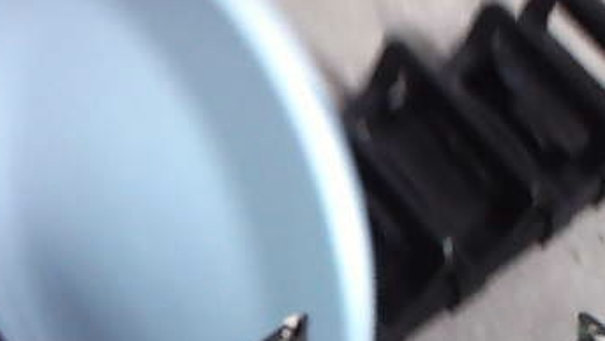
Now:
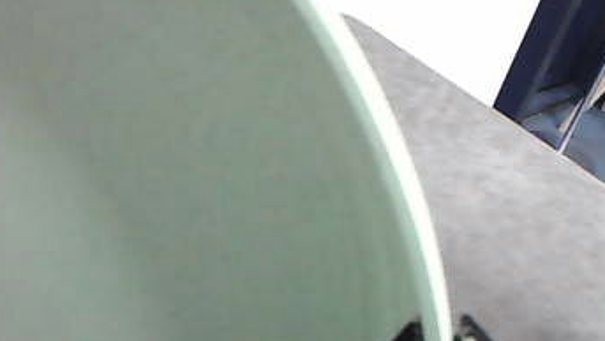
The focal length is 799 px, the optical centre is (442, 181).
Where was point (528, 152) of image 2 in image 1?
out of view
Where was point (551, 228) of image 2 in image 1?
out of view
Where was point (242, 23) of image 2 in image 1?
out of view
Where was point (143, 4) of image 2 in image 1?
out of view
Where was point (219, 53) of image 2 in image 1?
out of view
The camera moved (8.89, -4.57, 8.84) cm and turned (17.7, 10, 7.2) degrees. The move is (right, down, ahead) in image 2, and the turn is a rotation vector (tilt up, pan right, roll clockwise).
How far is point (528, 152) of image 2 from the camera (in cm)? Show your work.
In image 1: out of view, so can't triangulate
Depth by eye ~ 89.6 cm
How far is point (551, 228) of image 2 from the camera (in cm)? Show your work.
In image 1: out of view, so can't triangulate
Depth by eye ~ 77.0 cm
